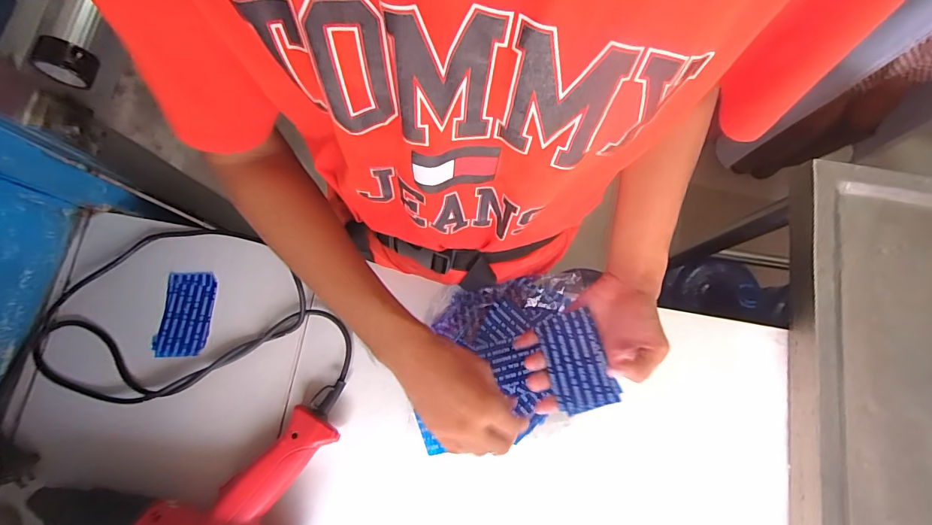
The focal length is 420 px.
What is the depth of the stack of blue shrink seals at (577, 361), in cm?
41.9
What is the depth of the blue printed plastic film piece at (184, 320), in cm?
50.7
